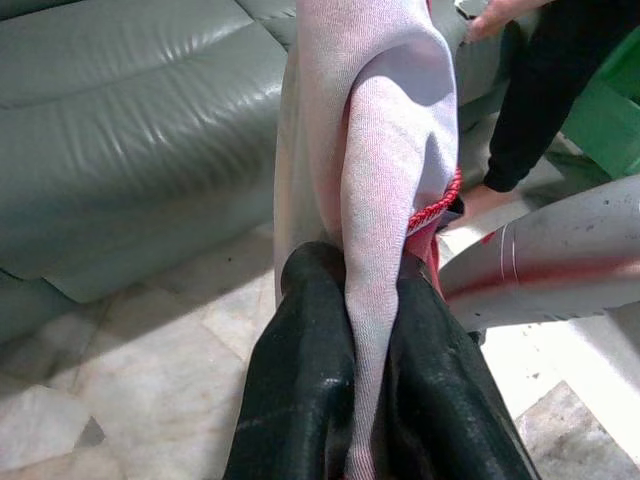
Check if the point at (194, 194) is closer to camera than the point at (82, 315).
yep
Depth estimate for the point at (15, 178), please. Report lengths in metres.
~0.522 meters
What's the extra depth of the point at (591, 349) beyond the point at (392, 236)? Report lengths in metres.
~0.795 meters
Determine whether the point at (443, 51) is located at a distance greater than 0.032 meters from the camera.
yep
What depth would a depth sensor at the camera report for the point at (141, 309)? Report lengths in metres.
~0.855 meters
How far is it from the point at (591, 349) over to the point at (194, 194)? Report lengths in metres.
~0.865 meters
